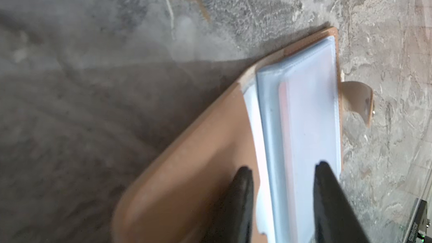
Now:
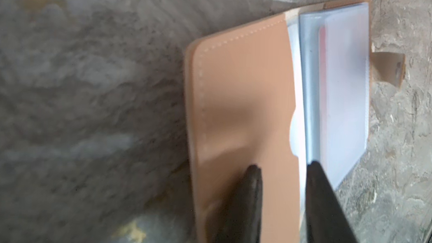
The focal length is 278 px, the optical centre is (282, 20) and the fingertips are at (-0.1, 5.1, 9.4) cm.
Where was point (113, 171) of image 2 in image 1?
out of view
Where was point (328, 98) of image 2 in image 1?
[293, 152]
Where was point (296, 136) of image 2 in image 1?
[262, 211]
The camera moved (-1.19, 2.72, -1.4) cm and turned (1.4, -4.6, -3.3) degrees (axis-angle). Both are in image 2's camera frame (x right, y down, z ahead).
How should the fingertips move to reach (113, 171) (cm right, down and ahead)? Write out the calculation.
In image 1: out of view, so can't triangulate
Estimated depth ≈ 8.3 cm
Right of the camera ≈ -5.0 cm
Down from the camera ≈ 4.2 cm
Offset = (right, down, depth) − fingertips = (-5.0, 4.2, 8.3) − (-0.1, 5.1, 9.4) = (-4.9, -0.9, -1.1) cm
Would the fingertips close on that exact spot? maybe
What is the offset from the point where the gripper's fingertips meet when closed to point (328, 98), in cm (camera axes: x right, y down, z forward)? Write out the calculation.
In image 1: (293, 152)
Lens distortion: small
Without the rotation = (293, 152) rotated by (-1.4, 4.6, 3.3) degrees = (308, 162)
Shift in y = 162 − 98 = 64 px
Pixels from centre = 162 − 20 = 142 px
Depth = (focal length × move down − pixels from centre × move ahead) ÷ shift = (278 × 2.72 − 142 × (-1.4)) ÷ 64 = (756.16 − (-198.8)) ÷ 64 = 954.96 ÷ 64 = 14.9 cm
Right of the camera ≈ 2.5 cm
Down from the camera ≈ 3.9 cm
Offset = (right, down, depth) − fingertips = (2.5, 3.9, 14.9) − (-0.1, 5.1, 9.4) = (2.6, -1.2, 5.5) cm
Would the fingertips close on that exact spot? no
